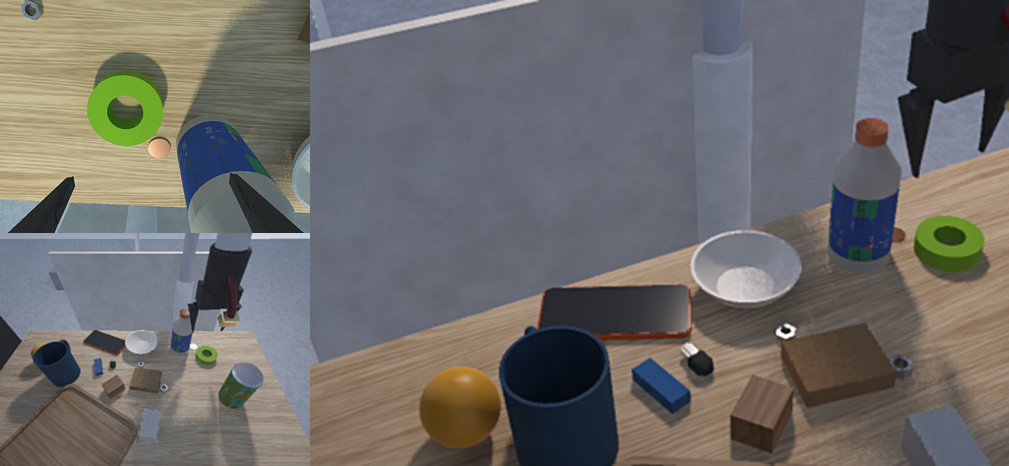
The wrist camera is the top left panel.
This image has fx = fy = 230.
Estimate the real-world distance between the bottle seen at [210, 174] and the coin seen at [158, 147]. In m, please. About 0.095 m.
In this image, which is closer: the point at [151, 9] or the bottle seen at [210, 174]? The bottle seen at [210, 174] sits closer.
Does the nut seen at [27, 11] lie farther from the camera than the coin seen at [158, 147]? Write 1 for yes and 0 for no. 0
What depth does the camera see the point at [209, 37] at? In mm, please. Approximately 200 mm.
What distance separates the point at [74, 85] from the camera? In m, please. Roughly 0.216 m.
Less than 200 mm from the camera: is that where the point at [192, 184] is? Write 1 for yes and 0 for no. 1
